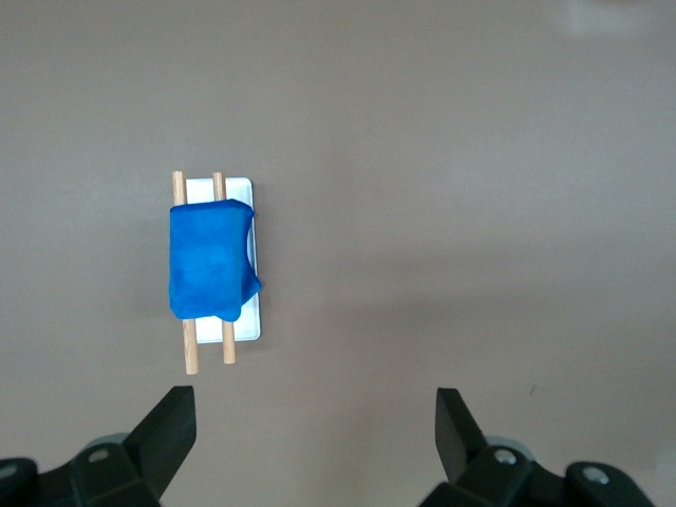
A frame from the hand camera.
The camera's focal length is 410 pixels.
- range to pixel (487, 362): 67.3cm.
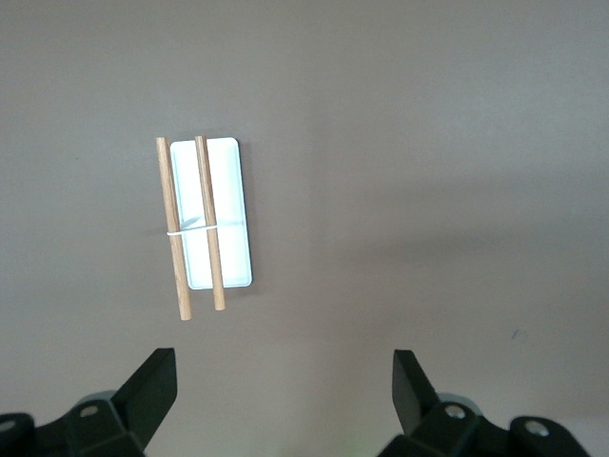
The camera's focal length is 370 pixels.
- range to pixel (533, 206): 59.8cm.
